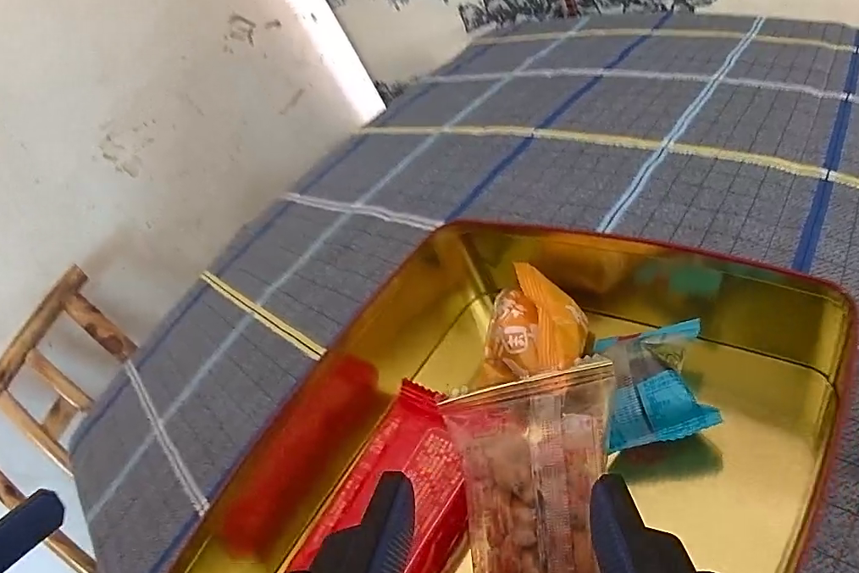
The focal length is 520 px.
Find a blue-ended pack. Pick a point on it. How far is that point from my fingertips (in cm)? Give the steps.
Where the fingertips would meet: at (503, 493), depth ≈ 12.9 cm
Blue-ended pack: at (654, 402), depth ≈ 16.6 cm
Ahead = object depth - fingertip depth = 16.6 - 12.9 = 3.7 cm
Right of the fingertips ≈ 5.0 cm
Down from the fingertips ≈ -1.9 cm
Distance = sqrt(ahead^2 + right^2 + down^2) = sqrt(3.7^2 + 5.0^2 + (-1.9)^2) = 6.5 cm
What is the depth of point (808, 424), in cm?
16.1
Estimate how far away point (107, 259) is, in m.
0.73
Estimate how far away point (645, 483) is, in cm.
17.3
